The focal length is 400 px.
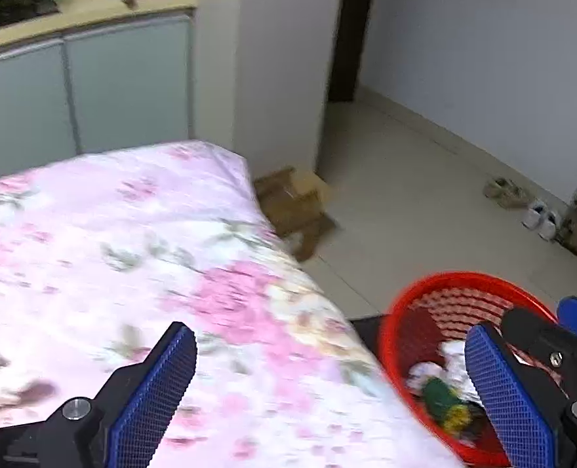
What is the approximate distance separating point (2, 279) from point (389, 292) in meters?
1.131

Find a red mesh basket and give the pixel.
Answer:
(442, 297)

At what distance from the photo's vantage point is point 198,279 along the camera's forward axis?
33.1 centimetres

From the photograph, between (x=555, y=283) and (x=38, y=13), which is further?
(x=555, y=283)

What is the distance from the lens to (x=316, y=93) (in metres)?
1.156

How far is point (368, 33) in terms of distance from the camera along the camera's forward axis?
224.9 centimetres

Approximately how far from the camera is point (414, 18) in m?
1.949

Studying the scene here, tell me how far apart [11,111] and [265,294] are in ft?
3.263

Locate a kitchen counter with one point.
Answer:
(0, 38)

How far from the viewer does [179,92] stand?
1.182 meters

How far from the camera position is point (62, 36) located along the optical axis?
33.62 inches

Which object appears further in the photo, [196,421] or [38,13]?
[38,13]

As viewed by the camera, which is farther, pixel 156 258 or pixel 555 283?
pixel 555 283

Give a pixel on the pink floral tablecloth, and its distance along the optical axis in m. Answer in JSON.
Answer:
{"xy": [79, 260], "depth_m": 0.333}

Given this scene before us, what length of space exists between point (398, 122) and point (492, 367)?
94.31 inches

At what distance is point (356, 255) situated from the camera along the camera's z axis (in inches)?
54.30

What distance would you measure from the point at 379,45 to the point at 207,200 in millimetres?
2207

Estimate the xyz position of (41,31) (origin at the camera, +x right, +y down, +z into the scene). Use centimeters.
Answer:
(-65.6, -51.4, 80.8)

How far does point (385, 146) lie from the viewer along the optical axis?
2.034 m

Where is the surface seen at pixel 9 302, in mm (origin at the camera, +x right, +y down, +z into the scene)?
(-245, 60, 288)
